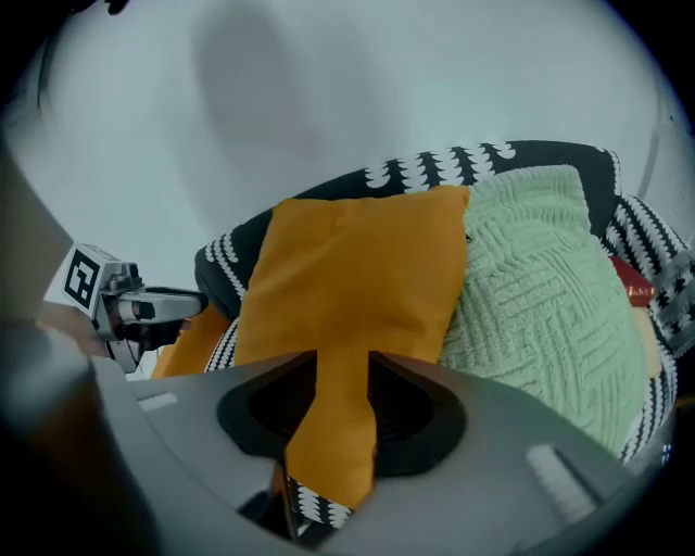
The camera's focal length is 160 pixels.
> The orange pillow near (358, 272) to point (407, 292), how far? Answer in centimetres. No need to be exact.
6 centimetres
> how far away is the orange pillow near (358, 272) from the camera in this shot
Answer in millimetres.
186 millimetres
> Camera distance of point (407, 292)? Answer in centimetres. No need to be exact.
17 centimetres
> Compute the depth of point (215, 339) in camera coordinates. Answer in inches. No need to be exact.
22 inches
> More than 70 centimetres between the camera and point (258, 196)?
No
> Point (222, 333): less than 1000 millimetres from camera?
Yes
